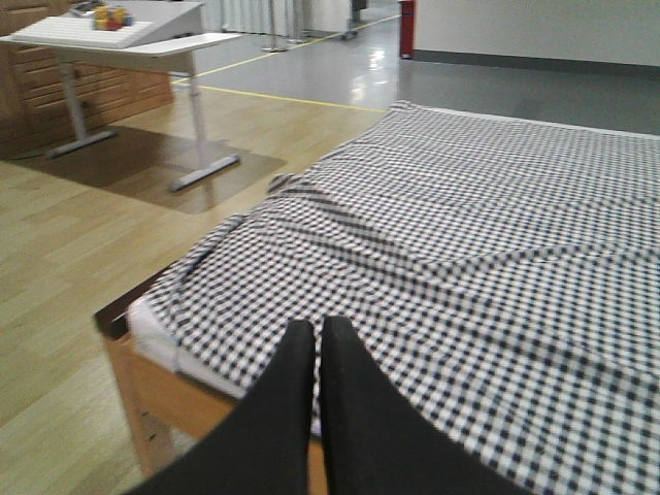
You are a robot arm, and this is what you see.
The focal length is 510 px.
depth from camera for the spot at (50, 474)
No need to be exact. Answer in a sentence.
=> The range from the camera to the spot at (50, 474) is 45in.
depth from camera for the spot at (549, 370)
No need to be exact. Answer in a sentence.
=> The range from the camera to the spot at (549, 370) is 26in.
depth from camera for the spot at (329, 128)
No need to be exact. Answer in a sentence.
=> The range from the camera to the spot at (329, 128) is 134in.
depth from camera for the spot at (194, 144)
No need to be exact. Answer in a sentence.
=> The range from the camera to the spot at (194, 144) is 124in.
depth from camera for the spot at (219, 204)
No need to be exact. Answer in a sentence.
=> The range from the camera to the spot at (219, 204) is 94in.
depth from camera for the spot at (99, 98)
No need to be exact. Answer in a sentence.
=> The range from the camera to the spot at (99, 98) is 137in.
